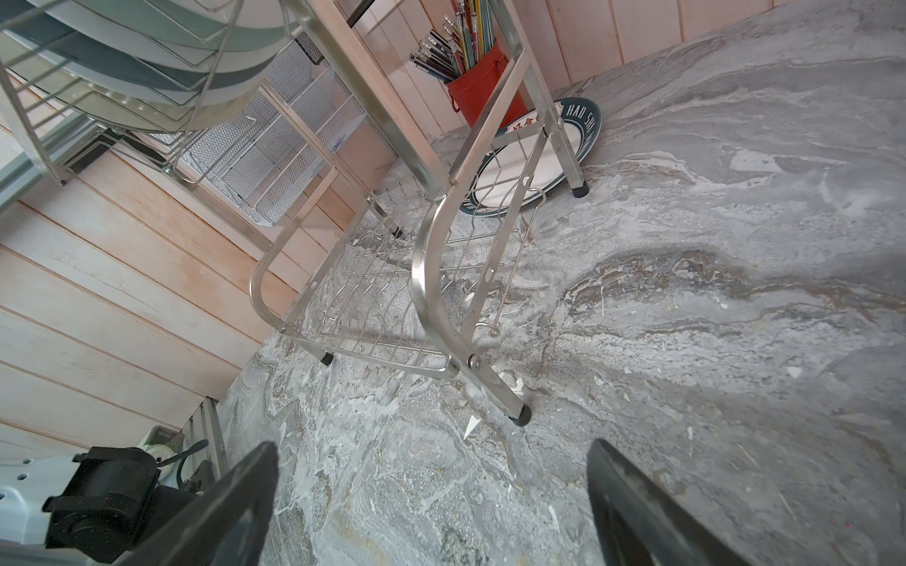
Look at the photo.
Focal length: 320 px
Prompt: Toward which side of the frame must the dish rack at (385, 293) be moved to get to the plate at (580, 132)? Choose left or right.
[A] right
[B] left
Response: A

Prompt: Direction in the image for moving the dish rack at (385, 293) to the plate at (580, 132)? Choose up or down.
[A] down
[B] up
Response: B

